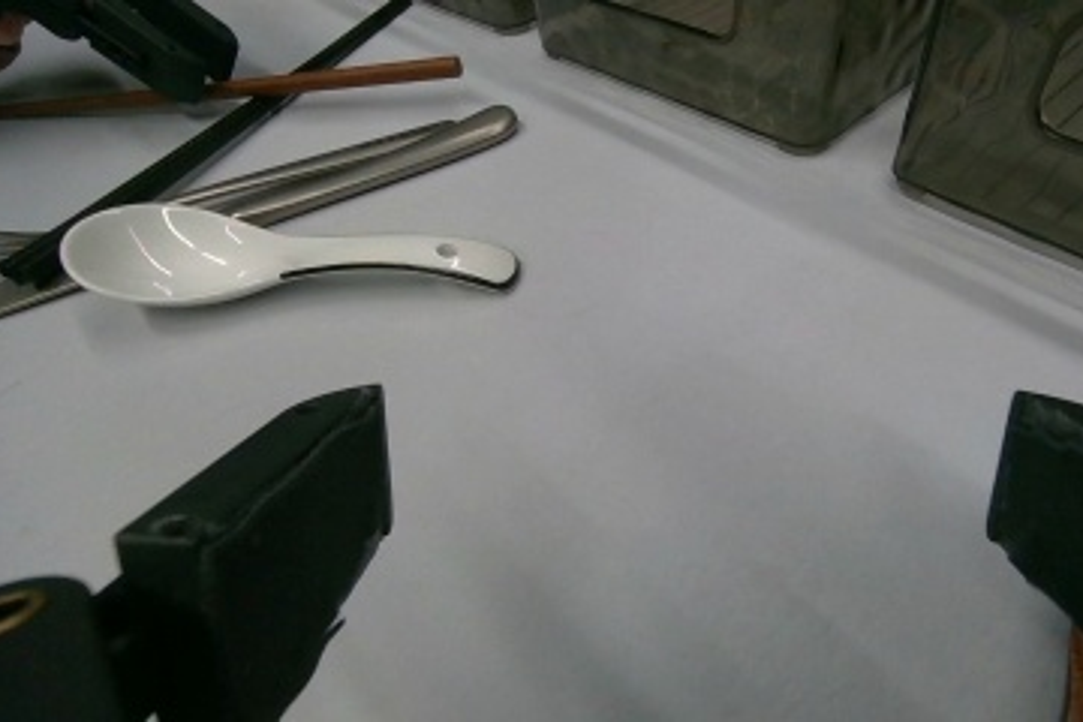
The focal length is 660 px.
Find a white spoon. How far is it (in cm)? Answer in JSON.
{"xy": [154, 254], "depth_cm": 19.9}
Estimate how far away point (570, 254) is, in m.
0.201
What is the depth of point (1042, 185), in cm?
17.4
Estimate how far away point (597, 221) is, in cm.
21.1
